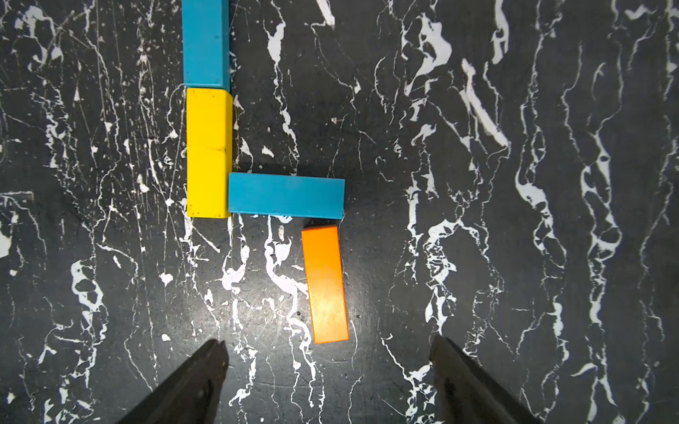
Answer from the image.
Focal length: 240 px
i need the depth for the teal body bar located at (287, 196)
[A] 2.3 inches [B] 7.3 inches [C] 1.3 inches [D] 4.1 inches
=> B
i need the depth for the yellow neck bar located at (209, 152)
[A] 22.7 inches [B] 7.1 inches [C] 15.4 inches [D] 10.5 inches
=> B
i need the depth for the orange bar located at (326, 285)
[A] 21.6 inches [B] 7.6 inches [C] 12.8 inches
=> B
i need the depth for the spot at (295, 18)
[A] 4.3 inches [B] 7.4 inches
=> B
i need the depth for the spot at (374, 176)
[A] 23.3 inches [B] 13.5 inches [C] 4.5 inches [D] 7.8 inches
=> D
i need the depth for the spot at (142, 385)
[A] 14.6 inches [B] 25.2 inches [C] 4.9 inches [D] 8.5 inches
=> D
